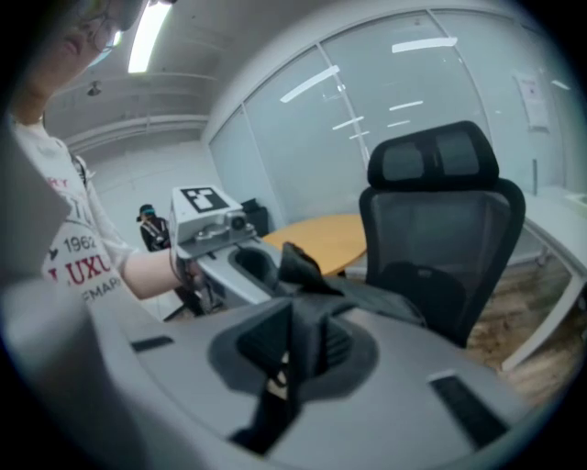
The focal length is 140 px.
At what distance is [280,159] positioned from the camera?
4.458 ft

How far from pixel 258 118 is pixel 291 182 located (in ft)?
2.775

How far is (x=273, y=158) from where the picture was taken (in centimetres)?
139.5

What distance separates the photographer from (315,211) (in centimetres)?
140.8

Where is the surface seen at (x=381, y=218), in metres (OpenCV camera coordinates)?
(0.317, -0.046, 0.470)

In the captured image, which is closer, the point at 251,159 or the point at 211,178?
the point at 251,159

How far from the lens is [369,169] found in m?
0.374

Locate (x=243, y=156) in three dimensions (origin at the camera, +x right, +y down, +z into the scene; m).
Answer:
(-0.690, -0.974, 1.613)

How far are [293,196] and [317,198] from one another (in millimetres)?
290

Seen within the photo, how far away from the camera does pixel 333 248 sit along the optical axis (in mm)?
701

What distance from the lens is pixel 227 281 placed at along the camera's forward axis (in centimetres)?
11.4

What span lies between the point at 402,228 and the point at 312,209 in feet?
3.463

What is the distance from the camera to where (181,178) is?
1.766 m

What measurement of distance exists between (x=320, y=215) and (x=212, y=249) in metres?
1.311

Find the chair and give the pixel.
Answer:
(439, 230)

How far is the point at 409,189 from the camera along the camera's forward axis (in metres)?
0.351

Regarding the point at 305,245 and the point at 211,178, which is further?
the point at 211,178

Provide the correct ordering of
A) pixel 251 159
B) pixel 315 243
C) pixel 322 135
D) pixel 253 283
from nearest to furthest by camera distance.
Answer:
pixel 253 283 → pixel 315 243 → pixel 322 135 → pixel 251 159

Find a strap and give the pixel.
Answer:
(295, 353)
